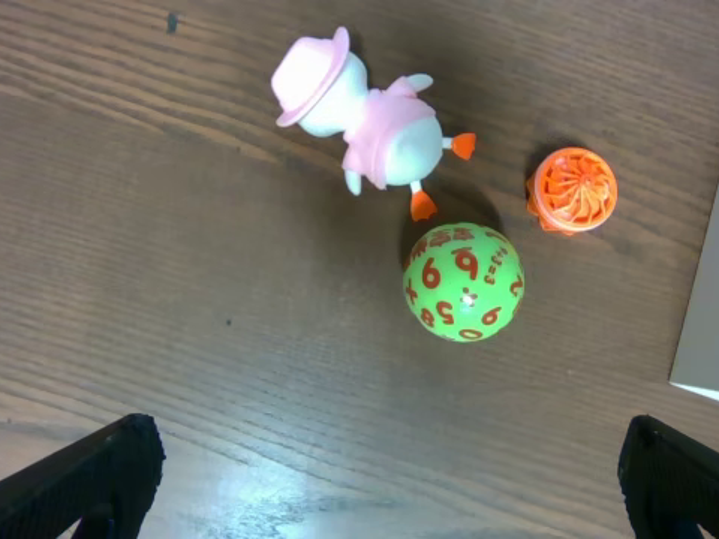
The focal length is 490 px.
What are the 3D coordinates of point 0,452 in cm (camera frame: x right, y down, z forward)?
(-20.6, 10.5, 28.6)

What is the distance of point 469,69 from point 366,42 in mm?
72

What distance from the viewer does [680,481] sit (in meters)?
0.070

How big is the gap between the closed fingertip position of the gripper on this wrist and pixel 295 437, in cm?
21.2

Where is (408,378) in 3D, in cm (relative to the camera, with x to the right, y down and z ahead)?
(3.0, 6.7, 29.8)

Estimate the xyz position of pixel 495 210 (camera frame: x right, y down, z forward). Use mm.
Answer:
(88, -38, 313)

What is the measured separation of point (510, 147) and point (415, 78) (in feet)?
0.271

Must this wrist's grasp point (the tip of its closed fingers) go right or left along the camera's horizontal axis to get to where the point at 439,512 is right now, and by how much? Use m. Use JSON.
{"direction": "right", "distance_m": 0.045}

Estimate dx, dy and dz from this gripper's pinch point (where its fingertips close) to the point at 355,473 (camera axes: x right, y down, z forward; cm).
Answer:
(-0.6, 8.8, 19.5)

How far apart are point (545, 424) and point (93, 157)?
32.8 centimetres

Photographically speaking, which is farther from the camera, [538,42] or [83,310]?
[538,42]

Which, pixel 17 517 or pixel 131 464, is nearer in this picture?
pixel 17 517

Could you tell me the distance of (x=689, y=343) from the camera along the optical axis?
297mm

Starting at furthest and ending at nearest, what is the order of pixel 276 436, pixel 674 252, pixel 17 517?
pixel 674 252 → pixel 276 436 → pixel 17 517

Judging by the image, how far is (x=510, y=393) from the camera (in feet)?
0.980

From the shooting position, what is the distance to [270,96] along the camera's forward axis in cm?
31.9

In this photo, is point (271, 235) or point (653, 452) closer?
point (653, 452)

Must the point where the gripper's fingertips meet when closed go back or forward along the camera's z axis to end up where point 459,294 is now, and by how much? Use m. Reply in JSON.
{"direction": "forward", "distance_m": 0.146}

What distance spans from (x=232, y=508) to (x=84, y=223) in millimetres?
193

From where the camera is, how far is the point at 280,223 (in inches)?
12.13

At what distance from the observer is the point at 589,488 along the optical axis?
0.292m

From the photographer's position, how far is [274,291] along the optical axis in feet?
0.993

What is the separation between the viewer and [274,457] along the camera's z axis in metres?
0.290

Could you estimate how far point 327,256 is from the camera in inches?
12.06

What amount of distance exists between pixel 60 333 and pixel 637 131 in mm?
392

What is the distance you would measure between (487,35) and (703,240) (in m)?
0.202

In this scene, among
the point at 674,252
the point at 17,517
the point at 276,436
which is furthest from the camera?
the point at 674,252
